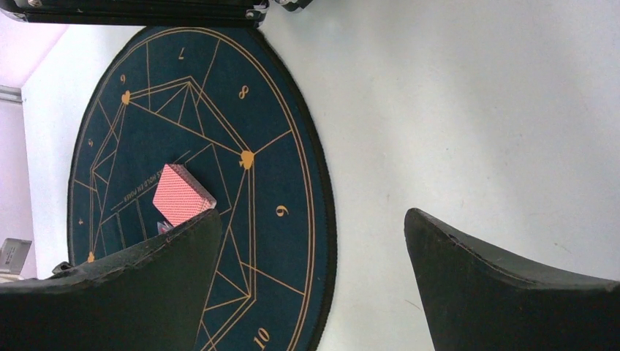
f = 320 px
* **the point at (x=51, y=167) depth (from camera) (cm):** 67.1
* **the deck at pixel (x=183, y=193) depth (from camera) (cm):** 39.9
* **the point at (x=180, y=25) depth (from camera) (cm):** 28.5
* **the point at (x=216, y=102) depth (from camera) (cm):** 39.4
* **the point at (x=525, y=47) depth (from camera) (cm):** 22.8
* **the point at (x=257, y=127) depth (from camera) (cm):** 35.6
